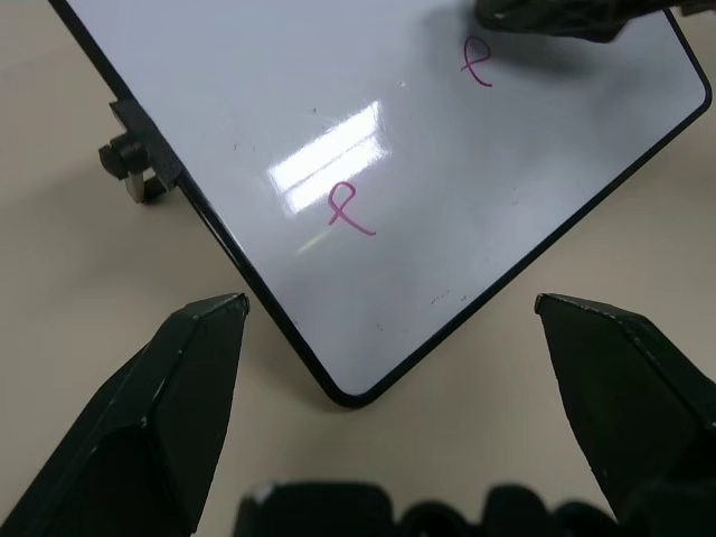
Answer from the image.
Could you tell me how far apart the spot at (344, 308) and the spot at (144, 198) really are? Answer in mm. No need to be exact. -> 133
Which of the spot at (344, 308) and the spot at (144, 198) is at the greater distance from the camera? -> spot at (144, 198)
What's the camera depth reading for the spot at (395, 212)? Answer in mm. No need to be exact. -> 181
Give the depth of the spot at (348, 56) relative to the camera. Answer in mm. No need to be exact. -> 181
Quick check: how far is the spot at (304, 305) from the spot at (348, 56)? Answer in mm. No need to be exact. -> 104
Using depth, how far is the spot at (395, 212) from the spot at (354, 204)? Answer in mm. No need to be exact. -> 18
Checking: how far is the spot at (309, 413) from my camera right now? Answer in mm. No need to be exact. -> 170
